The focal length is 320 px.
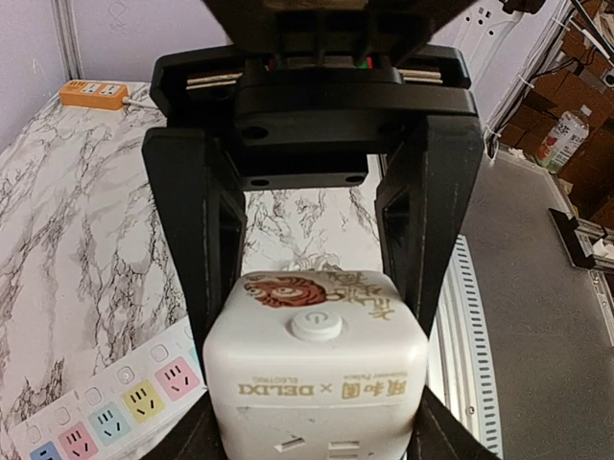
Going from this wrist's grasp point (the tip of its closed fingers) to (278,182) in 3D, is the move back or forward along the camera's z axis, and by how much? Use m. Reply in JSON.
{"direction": "forward", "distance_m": 0.041}

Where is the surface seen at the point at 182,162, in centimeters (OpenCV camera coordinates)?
(-3.5, -2.0, 8.0)

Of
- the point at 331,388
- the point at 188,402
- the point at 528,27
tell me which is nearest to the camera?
the point at 331,388

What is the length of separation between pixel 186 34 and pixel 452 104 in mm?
657

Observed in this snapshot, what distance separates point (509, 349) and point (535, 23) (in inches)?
25.11

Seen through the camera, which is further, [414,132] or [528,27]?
[528,27]

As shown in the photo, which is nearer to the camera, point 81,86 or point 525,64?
point 81,86

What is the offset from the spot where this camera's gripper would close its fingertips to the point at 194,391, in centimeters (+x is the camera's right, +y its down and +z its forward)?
(-11.2, 9.2, 17.3)

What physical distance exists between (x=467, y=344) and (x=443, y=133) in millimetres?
392

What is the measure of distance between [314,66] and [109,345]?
0.35 meters

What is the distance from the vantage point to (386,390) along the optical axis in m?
0.07

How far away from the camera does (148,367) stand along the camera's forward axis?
0.27 m

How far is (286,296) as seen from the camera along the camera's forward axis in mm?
94

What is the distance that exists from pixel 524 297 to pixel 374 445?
20.15 inches

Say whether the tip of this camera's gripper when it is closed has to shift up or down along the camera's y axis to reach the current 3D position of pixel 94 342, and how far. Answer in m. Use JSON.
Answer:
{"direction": "down", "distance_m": 0.064}

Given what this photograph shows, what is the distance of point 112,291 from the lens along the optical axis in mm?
328

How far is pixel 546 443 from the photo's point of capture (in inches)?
12.37

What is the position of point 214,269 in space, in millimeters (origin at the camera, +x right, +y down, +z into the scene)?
(-28, 10, 90)

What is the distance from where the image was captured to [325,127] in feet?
0.30

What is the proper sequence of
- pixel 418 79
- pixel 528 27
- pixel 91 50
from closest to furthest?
pixel 418 79 < pixel 528 27 < pixel 91 50

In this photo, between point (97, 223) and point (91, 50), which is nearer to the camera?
point (97, 223)

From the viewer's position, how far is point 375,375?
2.74 inches

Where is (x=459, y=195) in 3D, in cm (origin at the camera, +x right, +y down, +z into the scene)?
(4.1, -1.1, 8.4)

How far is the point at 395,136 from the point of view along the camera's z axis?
0.318 feet

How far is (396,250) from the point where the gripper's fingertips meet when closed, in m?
0.06

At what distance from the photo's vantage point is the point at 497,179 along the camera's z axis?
633mm

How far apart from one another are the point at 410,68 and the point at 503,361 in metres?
0.44
